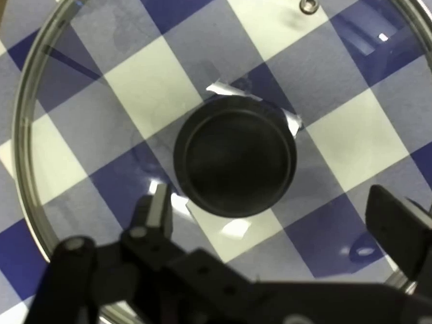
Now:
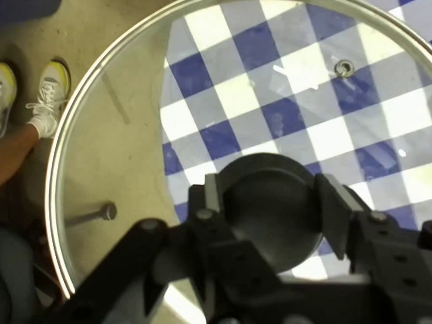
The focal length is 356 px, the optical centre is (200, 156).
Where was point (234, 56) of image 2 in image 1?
[103, 211]
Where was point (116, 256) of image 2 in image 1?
on the gripper
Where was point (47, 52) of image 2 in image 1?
out of view
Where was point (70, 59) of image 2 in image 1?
out of view
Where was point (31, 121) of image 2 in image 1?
out of view
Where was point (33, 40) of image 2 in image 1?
out of view
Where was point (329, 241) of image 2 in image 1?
on the gripper
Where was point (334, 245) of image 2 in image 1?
on the gripper
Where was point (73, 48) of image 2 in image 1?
out of view
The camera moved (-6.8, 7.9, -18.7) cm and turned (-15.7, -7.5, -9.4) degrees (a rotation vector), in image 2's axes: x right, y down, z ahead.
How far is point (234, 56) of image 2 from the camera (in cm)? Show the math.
In image 1: (103, 211)
Lens distortion: small
With the camera's turn undone = (103, 211) rotated by (15.7, 7.5, 9.4) degrees = (152, 101)
Parallax in x = 152 - 234 = -82 px
Pixels from centre = 152 - 200 = -48 px
Depth = (focal length × move right - pixels from centre × move ahead) / parallax = (356 × (-6.8) - (-48) × (-18.7)) / (-82) = (-2420.8 - 897.6) / (-82) = -3318.4 / (-82) = 40.5 cm
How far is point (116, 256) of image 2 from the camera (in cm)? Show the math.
In image 1: it moves with the camera, so can't triangulate
Depth ≈ 10.2 cm
